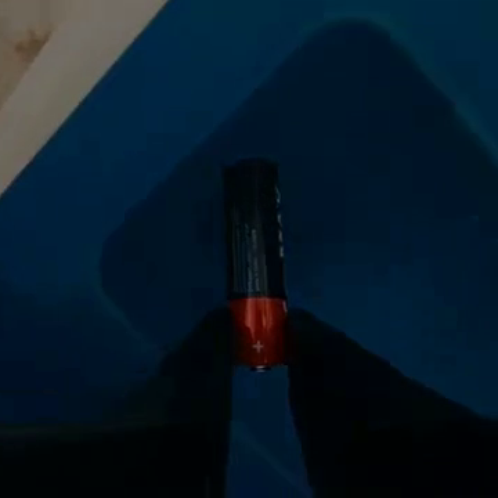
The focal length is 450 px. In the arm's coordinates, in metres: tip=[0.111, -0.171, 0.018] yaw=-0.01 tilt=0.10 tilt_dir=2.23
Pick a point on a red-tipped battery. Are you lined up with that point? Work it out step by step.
Red-tipped battery: pixel (255, 240)
Where the gripper would land: (257, 331)
Gap right in the picture ≈ -0.001 m
Gap up in the picture ≈ 0.023 m
Picture right, in the arm's axes = (cos(yaw), sin(yaw)) = (cos(-0.01), sin(-0.01)) = (1.000, -0.010)
Picture up, in the arm's axes = (-sin(yaw), cos(yaw)) = (0.010, 1.000)
Move = gap right * picture right + gap up * picture up = -0.001 * (1.000, -0.010) + 0.023 * (0.010, 1.000) = (-0.001, 0.023) m
Target = tip + move = (0.111, -0.171) + (-0.001, 0.023) = (0.110, -0.148) m
Length of the move = sqrt((-0.001)^2 + 0.023^2) = 0.023 m
Lined up (within 0.02 m)? 0.023 >= 0.02, so no
